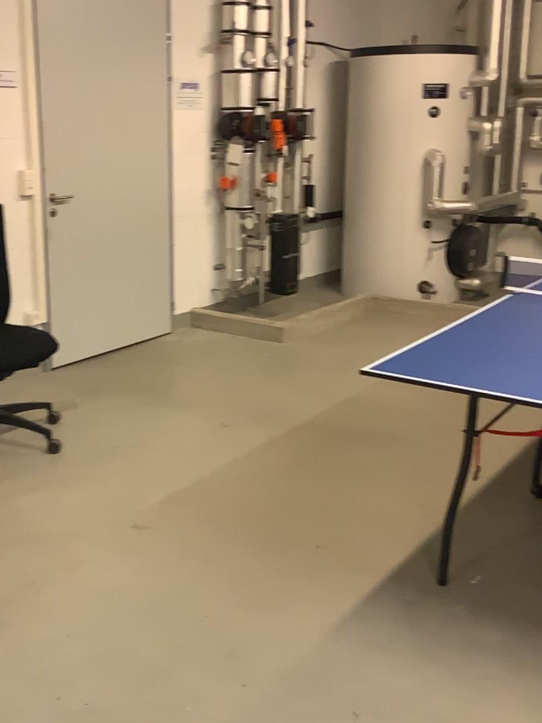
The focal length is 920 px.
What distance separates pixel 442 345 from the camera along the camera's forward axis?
3082 mm

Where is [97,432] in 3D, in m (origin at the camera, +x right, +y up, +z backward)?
(-0.83, -0.34, -4.38)

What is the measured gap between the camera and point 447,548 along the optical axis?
10.4 feet

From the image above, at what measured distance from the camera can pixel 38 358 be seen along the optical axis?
13.0 ft

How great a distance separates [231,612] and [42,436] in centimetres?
159

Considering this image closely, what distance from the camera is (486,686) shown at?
8.40 ft

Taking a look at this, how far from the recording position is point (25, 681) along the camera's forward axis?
2.49 meters

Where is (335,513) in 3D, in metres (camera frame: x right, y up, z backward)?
(0.25, -0.59, -3.58)

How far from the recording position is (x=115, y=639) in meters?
2.71

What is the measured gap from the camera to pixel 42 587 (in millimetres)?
2971

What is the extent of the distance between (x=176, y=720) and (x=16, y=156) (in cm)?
339

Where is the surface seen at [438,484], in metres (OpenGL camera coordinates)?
(0.70, -0.51, -3.90)

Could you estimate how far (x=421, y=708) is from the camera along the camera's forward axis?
246 centimetres

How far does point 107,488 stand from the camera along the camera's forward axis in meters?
3.75
